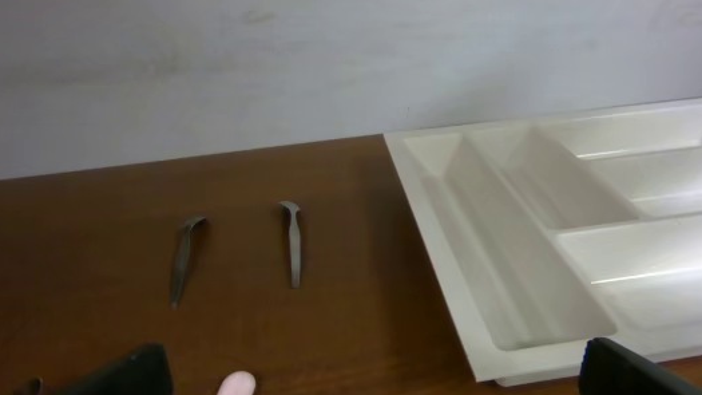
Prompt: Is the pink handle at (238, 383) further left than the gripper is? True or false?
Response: true

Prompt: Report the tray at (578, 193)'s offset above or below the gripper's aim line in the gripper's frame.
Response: down 95 mm

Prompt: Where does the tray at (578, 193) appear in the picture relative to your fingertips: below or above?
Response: above

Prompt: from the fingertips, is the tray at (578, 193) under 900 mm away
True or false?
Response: true

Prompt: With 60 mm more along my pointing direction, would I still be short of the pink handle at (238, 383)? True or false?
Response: true

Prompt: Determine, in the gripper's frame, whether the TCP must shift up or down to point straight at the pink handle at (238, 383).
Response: down

